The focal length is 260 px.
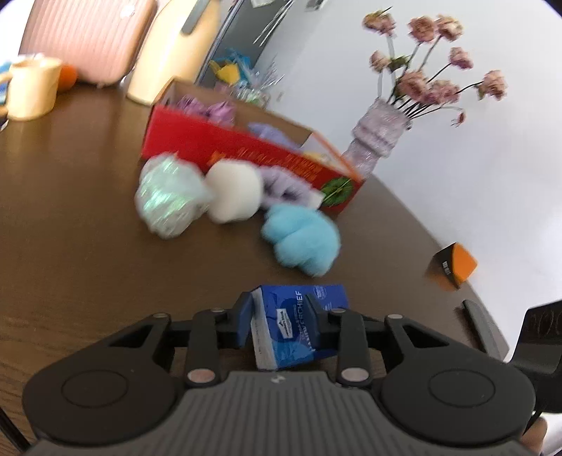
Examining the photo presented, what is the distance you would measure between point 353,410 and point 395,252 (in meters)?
0.43

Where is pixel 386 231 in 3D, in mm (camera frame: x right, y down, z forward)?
(210, -8, 491)

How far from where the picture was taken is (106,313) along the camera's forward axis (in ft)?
0.43

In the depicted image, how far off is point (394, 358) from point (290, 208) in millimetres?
221

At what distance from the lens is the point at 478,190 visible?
0.58 meters

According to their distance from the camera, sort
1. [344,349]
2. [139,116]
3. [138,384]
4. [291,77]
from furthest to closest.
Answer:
[291,77]
[139,116]
[344,349]
[138,384]

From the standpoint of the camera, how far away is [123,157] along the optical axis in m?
0.26

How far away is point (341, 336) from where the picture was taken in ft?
0.26

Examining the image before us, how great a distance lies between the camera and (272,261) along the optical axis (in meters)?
0.25

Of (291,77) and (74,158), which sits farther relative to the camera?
(291,77)

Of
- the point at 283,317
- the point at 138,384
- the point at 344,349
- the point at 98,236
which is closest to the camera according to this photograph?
the point at 138,384

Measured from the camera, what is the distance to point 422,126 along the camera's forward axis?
770mm

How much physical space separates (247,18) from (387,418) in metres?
3.20

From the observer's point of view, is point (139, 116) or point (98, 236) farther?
point (139, 116)

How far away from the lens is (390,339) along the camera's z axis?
8.3cm

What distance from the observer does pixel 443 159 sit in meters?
0.69

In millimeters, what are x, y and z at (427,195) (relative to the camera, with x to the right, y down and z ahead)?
(471, -127, 739)

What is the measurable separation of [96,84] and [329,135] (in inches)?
42.68

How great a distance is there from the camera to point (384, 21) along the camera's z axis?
1.235 feet

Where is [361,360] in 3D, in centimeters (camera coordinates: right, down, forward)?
(2.3, 3.5, 6.6)

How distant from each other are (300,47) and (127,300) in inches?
86.69

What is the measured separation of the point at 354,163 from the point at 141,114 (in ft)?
1.91

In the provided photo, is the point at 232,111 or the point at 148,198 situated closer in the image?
the point at 148,198
